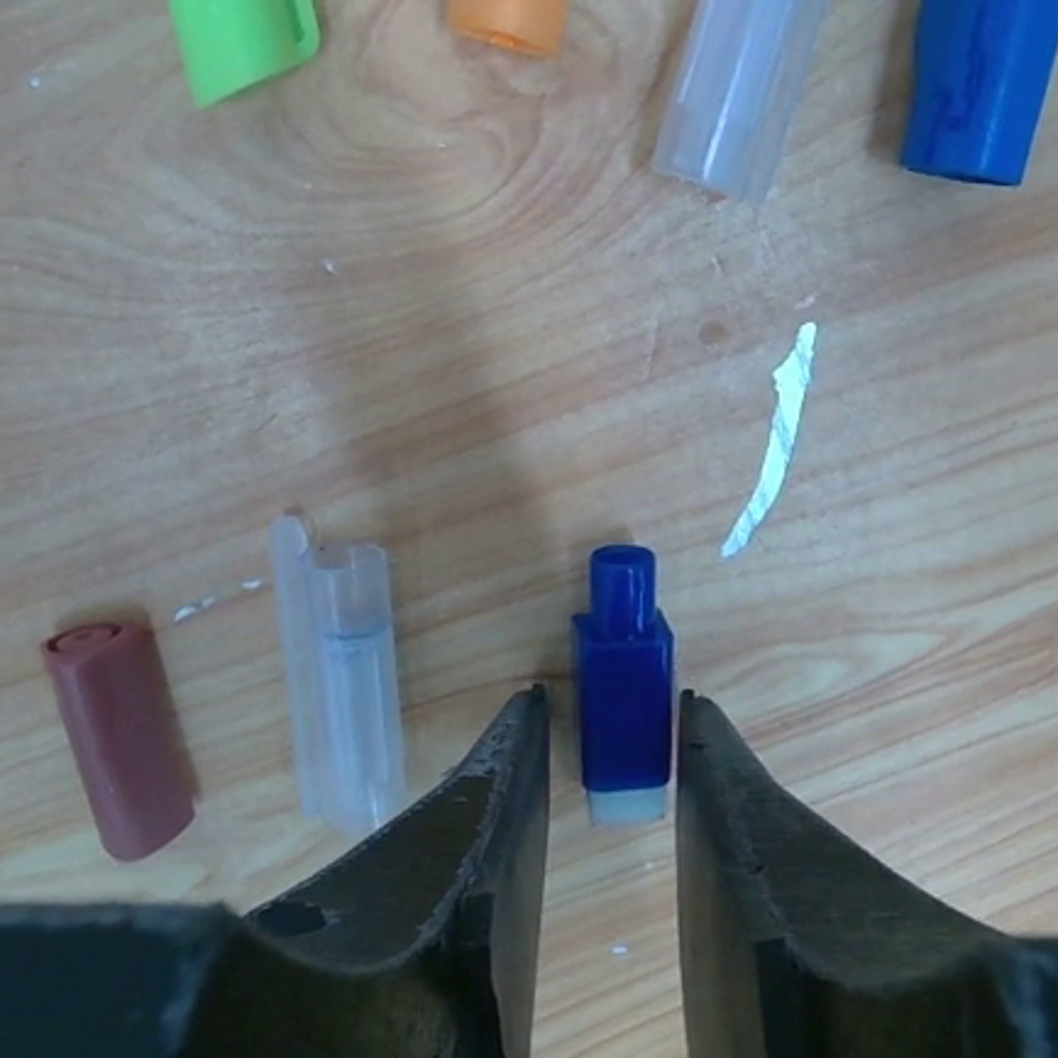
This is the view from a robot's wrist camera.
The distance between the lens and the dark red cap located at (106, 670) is 13.4 cm.
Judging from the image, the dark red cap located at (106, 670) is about 3.2 cm long.
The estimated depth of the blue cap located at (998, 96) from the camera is 12.0 cm.
